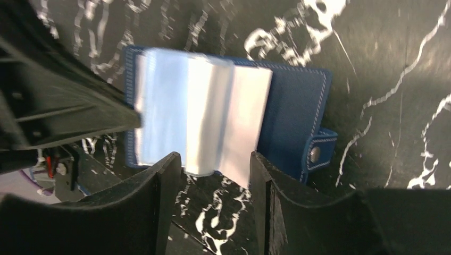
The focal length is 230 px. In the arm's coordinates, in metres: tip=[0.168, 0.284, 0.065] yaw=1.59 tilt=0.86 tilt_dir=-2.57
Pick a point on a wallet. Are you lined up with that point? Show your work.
Wallet: pixel (296, 143)
Where the gripper would land if it went straight down: (239, 145)
Offset right in the image ≈ 0.043 m
Offset up in the image ≈ 0.007 m
Image right, in the arm's axes = (cos(yaw), sin(yaw)) = (cos(1.59), sin(1.59)) = (-0.019, 1.000)
Image up, in the arm's axes = (-sin(yaw), cos(yaw)) = (-1.000, -0.019)
Move = offset right × image right + offset up × image up = 0.043 × (-0.019, 1.000) + 0.007 × (-1.000, -0.019) = (-0.008, 0.043) m
New position = tip + move = (0.168, 0.284) + (-0.008, 0.043) = (0.160, 0.327) m
Distance to move = √((-0.008)² + 0.043²) = 0.044 m
Lined up (within 0.02 m)? 0.044 ≥ 0.02, so no
